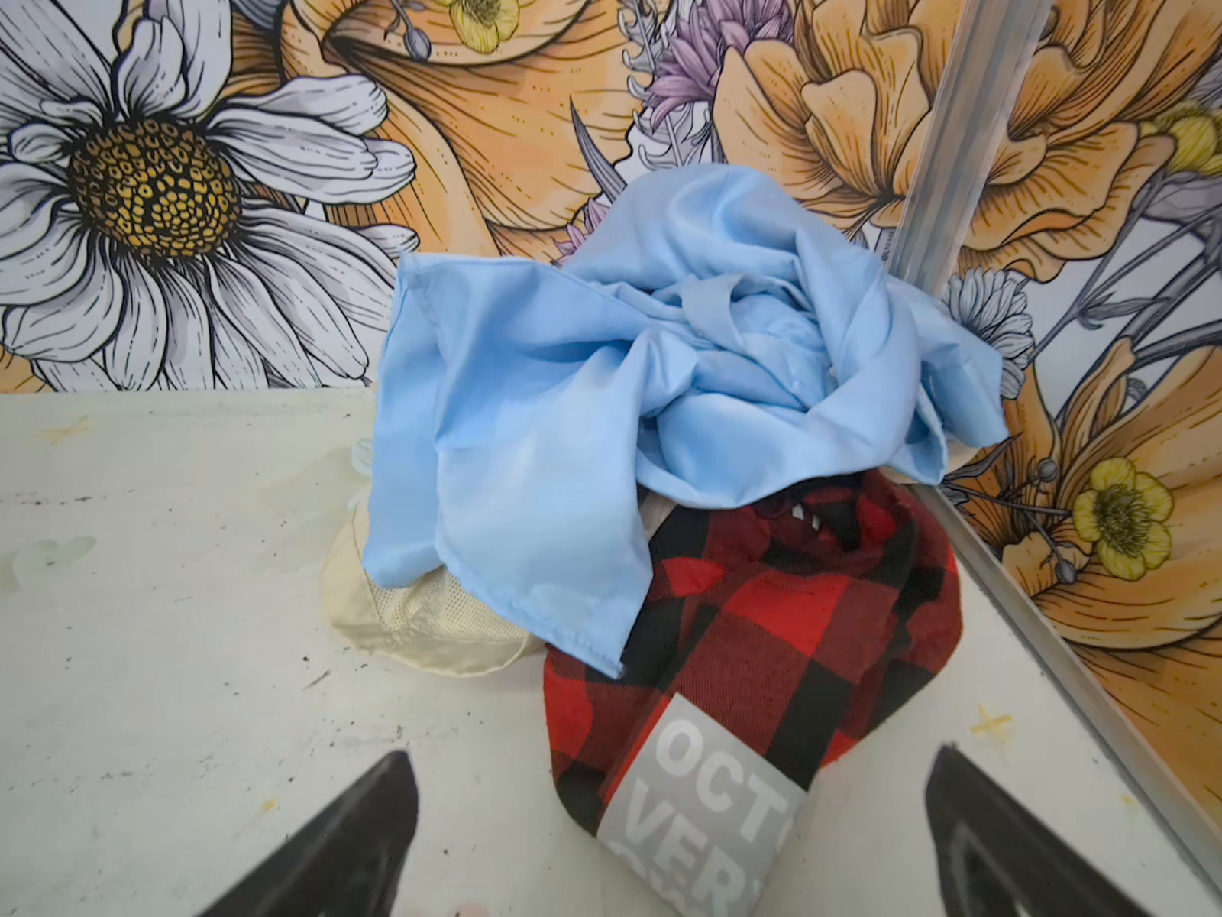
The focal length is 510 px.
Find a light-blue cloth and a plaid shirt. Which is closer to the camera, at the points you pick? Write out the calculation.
Light-blue cloth: at (712, 364), depth ≈ 21.4 cm
Plaid shirt: at (800, 616), depth ≈ 18.4 cm
Depths: 18.4 < 21.4
Closer to the camera: plaid shirt
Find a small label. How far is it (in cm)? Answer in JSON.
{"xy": [703, 807], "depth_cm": 16.1}
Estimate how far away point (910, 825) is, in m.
0.206
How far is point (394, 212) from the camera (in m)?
0.379
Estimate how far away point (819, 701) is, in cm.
16.8
